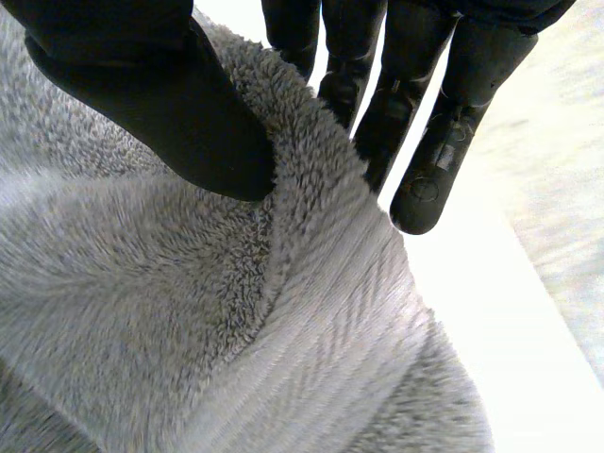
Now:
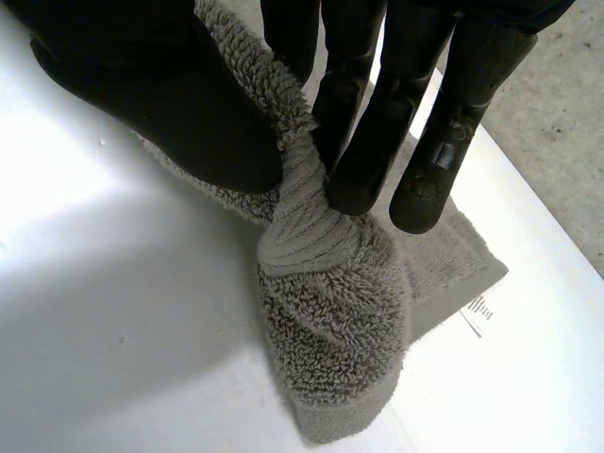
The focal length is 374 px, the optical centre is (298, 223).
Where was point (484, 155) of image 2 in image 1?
[579, 418]
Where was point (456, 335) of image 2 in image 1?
out of view
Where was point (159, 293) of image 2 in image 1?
out of view
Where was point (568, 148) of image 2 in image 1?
out of view
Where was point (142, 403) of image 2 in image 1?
out of view
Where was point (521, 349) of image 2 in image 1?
out of view
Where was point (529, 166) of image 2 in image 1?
out of view
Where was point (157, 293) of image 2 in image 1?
out of view
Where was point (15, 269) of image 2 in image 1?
out of view
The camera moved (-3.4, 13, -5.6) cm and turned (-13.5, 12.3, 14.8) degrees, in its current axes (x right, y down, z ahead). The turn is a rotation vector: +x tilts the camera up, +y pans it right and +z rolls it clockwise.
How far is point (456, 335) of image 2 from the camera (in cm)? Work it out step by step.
In image 1: out of view, so can't triangulate
Depth by eye ≈ 24.1 cm
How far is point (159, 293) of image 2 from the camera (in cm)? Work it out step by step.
In image 1: out of view, so can't triangulate
Depth by eye ≈ 14.3 cm
